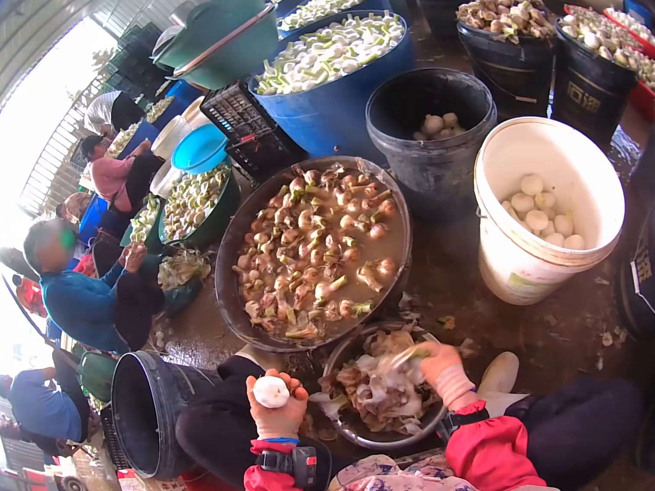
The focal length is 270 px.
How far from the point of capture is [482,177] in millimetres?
388

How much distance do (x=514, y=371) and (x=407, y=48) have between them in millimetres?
941

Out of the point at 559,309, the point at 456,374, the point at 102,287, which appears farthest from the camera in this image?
the point at 102,287

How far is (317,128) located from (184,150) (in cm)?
86.0

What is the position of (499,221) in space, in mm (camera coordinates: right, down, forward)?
(271, -41, 359)

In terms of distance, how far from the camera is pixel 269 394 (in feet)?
1.240

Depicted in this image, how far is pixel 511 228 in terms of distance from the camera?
34.3 centimetres

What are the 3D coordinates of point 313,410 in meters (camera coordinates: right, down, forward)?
(-0.044, 0.496, 0.694)

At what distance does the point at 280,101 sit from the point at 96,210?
85.79 inches

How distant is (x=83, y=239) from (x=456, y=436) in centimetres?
278.3

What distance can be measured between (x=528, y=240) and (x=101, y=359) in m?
1.945

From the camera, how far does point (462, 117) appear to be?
0.644 metres

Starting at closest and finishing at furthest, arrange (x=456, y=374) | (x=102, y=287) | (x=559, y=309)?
(x=456, y=374), (x=559, y=309), (x=102, y=287)

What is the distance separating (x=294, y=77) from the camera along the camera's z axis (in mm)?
718

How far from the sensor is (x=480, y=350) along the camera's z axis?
1.876 ft

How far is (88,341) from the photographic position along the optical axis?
91.1 cm

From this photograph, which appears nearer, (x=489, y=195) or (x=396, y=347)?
(x=489, y=195)

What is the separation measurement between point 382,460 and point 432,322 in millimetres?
402

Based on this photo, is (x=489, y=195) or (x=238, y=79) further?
(x=238, y=79)

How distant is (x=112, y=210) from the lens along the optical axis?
172.8 cm

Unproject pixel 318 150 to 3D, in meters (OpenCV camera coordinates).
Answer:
(-0.033, -0.354, 0.947)

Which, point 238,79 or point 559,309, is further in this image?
point 238,79

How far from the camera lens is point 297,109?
718mm
